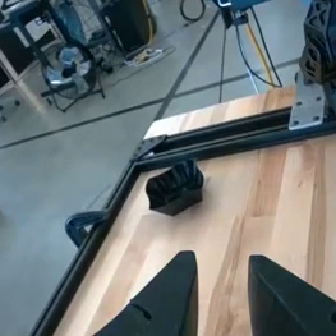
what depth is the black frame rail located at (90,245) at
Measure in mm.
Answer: Roughly 618mm
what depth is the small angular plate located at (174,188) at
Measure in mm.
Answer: Roughly 600mm
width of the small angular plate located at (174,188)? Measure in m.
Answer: Roughly 0.085m
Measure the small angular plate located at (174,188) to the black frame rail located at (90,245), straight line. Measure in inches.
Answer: Roughly 6.1in
